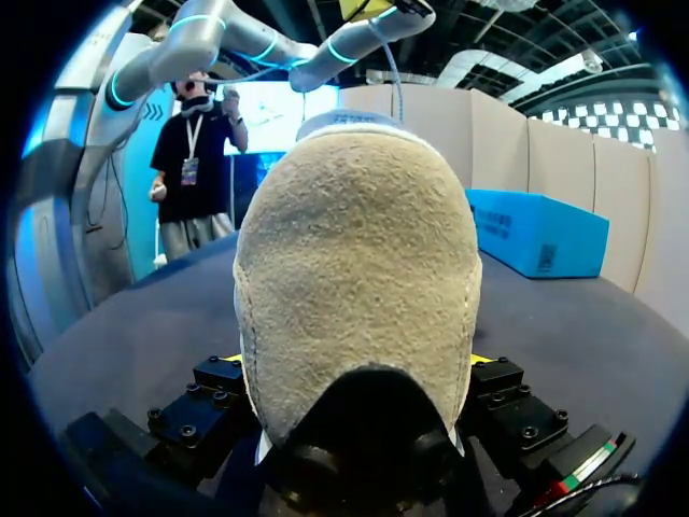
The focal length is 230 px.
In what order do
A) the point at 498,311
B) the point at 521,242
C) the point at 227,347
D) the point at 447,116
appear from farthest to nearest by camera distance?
the point at 447,116 > the point at 521,242 > the point at 498,311 > the point at 227,347

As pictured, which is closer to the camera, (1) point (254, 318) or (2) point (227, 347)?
(1) point (254, 318)

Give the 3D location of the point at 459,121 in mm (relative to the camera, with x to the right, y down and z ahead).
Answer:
(803, -1163, 1435)

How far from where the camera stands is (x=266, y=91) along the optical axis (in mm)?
1292

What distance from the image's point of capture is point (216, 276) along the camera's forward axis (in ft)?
0.898

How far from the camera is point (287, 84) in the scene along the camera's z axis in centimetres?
132.5

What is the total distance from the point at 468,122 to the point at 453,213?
6.444 ft

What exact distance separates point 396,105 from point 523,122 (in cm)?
130.2

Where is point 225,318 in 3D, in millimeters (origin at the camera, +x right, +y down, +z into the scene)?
(-125, 50, 181)

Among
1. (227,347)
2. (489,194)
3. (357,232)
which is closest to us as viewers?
(357,232)

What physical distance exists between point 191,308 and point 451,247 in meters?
0.245

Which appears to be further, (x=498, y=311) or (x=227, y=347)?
(x=498, y=311)

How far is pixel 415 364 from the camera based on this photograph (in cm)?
5.6

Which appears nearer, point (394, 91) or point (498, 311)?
point (498, 311)

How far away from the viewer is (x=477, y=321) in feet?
0.640

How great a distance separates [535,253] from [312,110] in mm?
1844

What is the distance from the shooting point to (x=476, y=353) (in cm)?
15.1

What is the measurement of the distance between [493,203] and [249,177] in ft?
6.252

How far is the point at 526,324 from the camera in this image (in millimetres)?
182

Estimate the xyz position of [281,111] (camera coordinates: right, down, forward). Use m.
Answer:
(-0.617, -1.213, 1.413)

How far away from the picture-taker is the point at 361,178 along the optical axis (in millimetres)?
53

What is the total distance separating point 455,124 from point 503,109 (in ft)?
1.936

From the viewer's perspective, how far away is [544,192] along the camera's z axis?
60.20 inches
